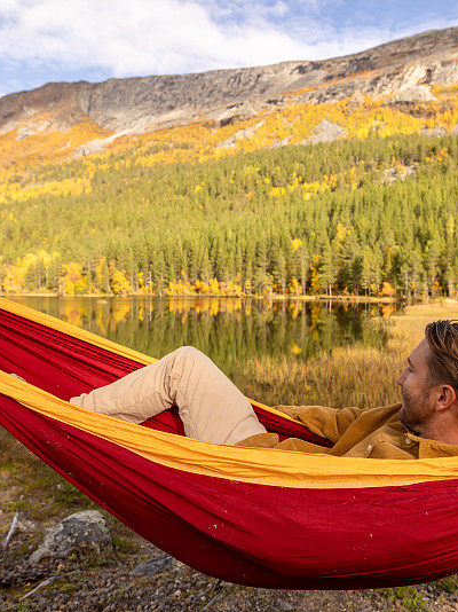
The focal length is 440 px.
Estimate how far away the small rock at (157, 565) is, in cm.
252.9
